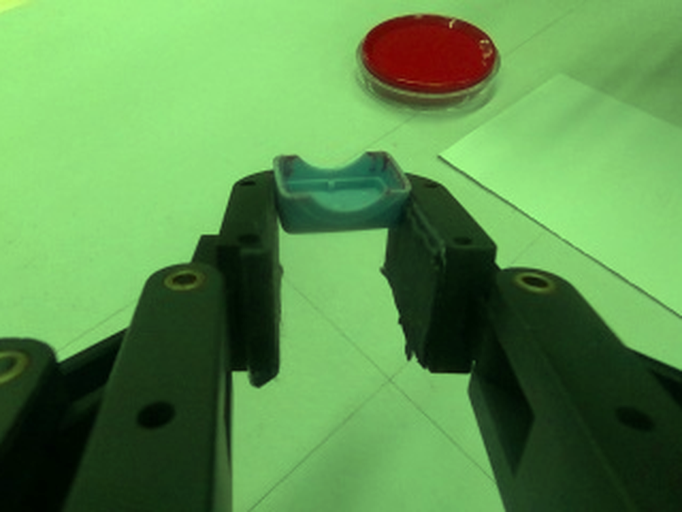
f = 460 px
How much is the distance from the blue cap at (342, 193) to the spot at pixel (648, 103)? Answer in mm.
232mm
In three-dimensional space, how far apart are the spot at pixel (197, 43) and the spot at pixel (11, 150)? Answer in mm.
132mm
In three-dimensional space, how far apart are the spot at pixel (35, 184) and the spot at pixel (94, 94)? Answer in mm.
74mm
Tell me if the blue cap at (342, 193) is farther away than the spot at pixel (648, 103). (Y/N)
N
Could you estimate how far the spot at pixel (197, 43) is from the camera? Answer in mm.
294mm
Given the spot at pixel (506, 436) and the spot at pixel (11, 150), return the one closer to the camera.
the spot at pixel (506, 436)
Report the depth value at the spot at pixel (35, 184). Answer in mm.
217mm
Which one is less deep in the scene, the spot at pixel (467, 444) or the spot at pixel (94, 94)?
the spot at pixel (467, 444)
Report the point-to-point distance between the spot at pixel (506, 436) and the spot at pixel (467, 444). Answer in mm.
86mm
